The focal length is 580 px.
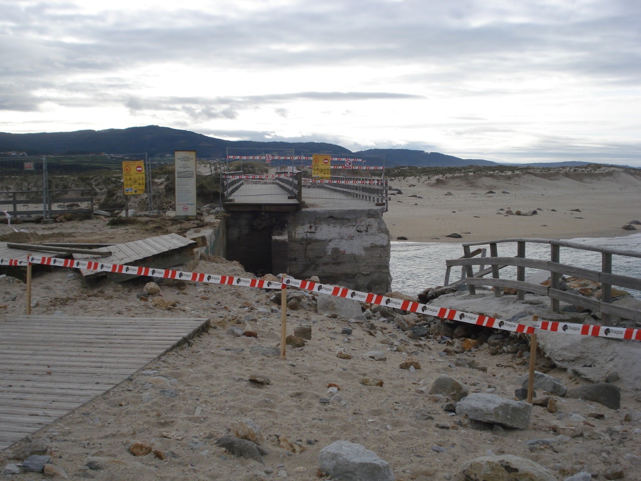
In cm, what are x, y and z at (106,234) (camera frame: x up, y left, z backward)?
(14, 519, -1413)

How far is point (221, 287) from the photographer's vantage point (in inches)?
392

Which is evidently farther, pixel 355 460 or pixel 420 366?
pixel 420 366

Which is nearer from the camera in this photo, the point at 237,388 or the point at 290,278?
the point at 237,388

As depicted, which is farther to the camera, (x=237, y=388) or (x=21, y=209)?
(x=21, y=209)

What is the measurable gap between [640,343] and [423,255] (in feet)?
59.1

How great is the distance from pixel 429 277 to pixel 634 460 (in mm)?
15144

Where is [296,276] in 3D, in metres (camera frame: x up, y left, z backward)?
(-1.11, 0.74, -17.81)

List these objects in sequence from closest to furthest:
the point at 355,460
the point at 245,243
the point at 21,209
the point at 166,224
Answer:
the point at 355,460 → the point at 166,224 → the point at 245,243 → the point at 21,209

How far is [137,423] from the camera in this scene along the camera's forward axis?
4.51 meters

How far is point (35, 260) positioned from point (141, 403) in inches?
199

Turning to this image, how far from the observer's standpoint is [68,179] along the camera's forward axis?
107ft

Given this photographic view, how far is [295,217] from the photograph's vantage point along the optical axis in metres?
17.8

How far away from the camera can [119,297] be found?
8.79m

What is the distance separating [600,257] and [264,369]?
67.6ft

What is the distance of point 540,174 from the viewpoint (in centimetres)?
7044

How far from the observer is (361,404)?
5.32 meters

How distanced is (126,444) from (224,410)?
0.92 m

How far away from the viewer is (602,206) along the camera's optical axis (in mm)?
45656

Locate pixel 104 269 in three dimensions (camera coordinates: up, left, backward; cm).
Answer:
(-43, 326, -878)

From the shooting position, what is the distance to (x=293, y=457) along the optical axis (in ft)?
13.9

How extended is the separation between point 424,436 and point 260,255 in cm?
1437

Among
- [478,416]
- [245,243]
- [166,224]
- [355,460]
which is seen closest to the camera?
[355,460]
